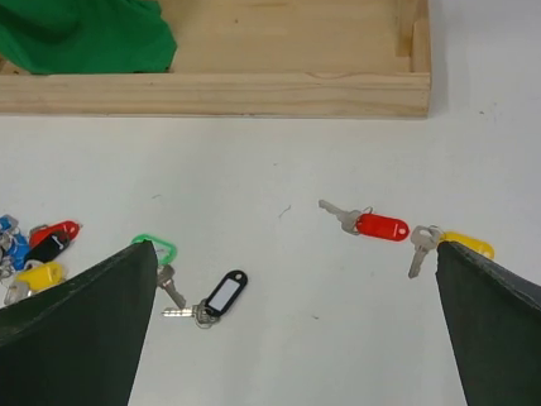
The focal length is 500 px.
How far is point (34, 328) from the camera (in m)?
0.082
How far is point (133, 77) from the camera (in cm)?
53.0
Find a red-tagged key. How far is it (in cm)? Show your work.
Position in the image: (373, 225)
Edges: (357, 222), (408, 232)
Span in pixels = sqrt((408 - 357)^2 + (232 - 222)^2) = 52 px
Physical span: about 4.7 cm
Distance from the camera = focal length * physical span / span in pixels = 500 * 4.7 / 52 = 45.2 cm
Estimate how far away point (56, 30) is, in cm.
57.8
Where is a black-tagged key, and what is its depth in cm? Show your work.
Position in the image: (224, 295)
Edges: (208, 315), (244, 272)
Span in pixels = sqrt((244 - 208)^2 + (315 - 272)^2) = 56 px
Physical span: about 4.8 cm
Distance from the camera = focal length * physical span / span in pixels = 500 * 4.8 / 56 = 42.9 cm
